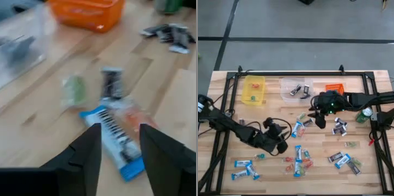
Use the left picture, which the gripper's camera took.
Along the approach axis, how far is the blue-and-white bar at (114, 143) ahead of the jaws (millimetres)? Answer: The axial distance from the jaws to the blue-and-white bar at (114, 143) is 59 mm.
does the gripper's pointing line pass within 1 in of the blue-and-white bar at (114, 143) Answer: no
